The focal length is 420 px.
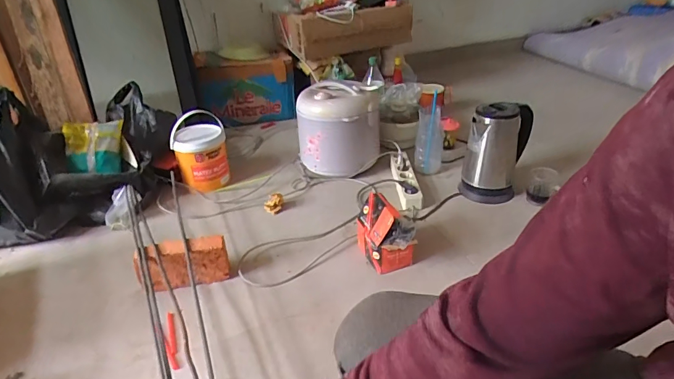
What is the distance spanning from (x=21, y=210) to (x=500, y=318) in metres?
1.12

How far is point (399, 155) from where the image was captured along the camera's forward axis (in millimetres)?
1308

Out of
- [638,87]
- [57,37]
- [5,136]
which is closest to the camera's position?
[5,136]

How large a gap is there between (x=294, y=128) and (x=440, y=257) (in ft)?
2.55

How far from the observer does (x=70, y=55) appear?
3.767 feet

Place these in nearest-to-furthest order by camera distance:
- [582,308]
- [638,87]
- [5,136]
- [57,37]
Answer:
[582,308], [5,136], [57,37], [638,87]

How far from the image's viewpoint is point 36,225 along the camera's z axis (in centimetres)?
103.2

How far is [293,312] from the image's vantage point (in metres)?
0.86

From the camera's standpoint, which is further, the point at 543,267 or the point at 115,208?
the point at 115,208

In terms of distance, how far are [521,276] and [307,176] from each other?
101.5 centimetres

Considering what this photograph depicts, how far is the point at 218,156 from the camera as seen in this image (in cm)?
120.0

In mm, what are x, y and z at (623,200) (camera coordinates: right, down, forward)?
(156, 6, 229)

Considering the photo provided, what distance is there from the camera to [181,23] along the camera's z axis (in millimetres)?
1263

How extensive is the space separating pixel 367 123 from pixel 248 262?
0.52 m

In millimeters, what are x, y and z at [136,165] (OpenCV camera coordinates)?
(-545, -66, 1146)

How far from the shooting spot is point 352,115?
3.933 feet

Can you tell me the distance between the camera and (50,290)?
3.105ft

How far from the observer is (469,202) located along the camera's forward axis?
1177 millimetres

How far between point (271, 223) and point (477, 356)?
858 mm

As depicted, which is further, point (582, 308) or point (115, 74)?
point (115, 74)

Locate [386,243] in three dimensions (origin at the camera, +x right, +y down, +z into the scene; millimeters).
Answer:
(105, 115, 898)

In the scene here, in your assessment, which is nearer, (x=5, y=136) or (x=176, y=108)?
(x=5, y=136)

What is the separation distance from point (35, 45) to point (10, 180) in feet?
1.20
